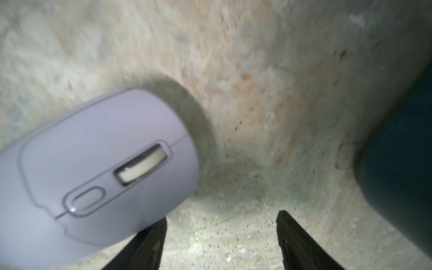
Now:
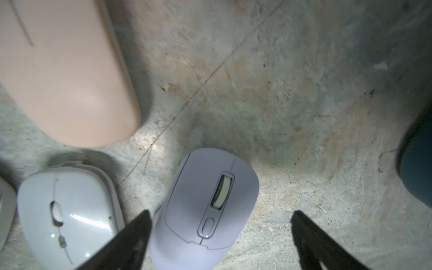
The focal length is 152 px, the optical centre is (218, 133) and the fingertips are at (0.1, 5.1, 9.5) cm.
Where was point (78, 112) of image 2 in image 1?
out of view
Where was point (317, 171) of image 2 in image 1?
[263, 147]
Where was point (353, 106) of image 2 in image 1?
[318, 66]
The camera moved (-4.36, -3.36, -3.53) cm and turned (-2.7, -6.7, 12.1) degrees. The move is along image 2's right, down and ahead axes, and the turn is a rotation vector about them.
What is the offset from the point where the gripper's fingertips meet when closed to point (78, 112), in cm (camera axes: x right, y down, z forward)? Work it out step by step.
Match in image 1: out of view, so can't triangulate
Estimated depth ≈ 8.1 cm
Right of the camera = (x - centre x) · depth / focal length = (78 - 218) · 8.1 / 152 = -7.5 cm
Down from the camera = (y - centre y) · depth / focal length = (112 - 133) · 8.1 / 152 = -1.1 cm
Offset = (right, down, depth) - fingertips = (-7.5, -1.1, 8.1) - (0.1, 5.1, 9.5) = (-7.6, -6.2, -1.4) cm
Between the fingers? no
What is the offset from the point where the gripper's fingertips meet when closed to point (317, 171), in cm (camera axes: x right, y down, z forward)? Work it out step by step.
Match in image 1: (263, 147)
Lens distortion: small
Without the rotation = (263, 147) rotated by (2.7, 6.7, -12.1) degrees = (284, 128)
Parallax in y = 128 - 171 = -43 px
Pixels from centre = 128 - 133 = -5 px
Depth = (focal length · move down - pixels from centre · move ahead) / parallax = (152 · (-3.36) - (-5) · (-3.53)) / (-43) = (-510.72 - 17.65) / (-43) = -528.37 / (-43) = 12.3 cm
Right of the camera ≈ 8.1 cm
Down from the camera ≈ 2.8 cm
Offset = (right, down, depth) - fingertips = (8.1, 2.8, 12.3) - (0.1, 5.1, 9.5) = (8.0, -2.3, 2.8) cm
Between the fingers? no
